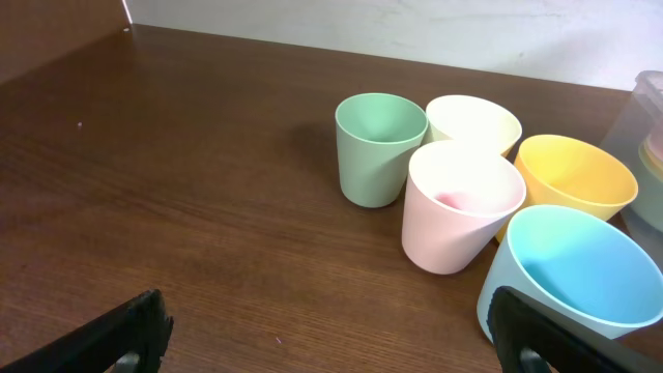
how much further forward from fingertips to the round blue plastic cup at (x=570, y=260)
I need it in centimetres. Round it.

11

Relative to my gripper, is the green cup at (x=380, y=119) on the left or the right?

right

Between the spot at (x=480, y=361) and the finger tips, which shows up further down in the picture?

the spot at (x=480, y=361)

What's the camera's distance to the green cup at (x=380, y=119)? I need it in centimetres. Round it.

31

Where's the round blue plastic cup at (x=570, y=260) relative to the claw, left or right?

right

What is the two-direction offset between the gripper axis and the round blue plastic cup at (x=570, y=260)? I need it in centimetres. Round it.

right by 16; down by 7

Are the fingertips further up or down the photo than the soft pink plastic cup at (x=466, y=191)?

down

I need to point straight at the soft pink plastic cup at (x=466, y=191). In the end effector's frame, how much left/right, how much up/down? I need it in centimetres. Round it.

right by 11; down by 5

